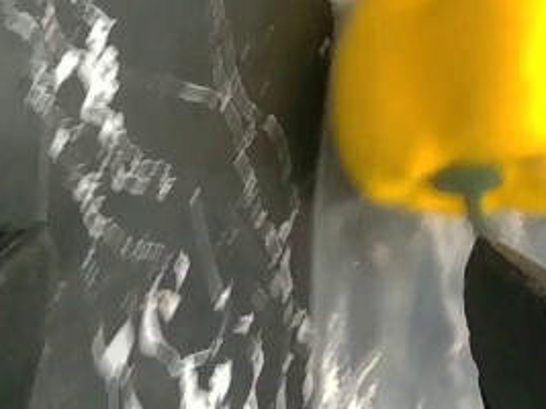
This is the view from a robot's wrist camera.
Q: I want to know how far the spot at pixel 514,268 is from the camera. (in m) No need to be exact.
A: Approx. 0.12 m.
Q: Does the spot at pixel 432,326 appear deeper in the image than the spot at pixel 142,82? True or false?
A: True.
Q: Which has the larger depth value, the spot at pixel 121,230 or the spot at pixel 289,56?
A: The spot at pixel 289,56.
Q: the depth at the pepper seen at 467,64 (m)? No need to be exact.
A: Approx. 0.19 m.
Q: Guess how far the spot at pixel 442,238 is from the lens. (in m) No need to be exact.
A: Approx. 0.28 m.
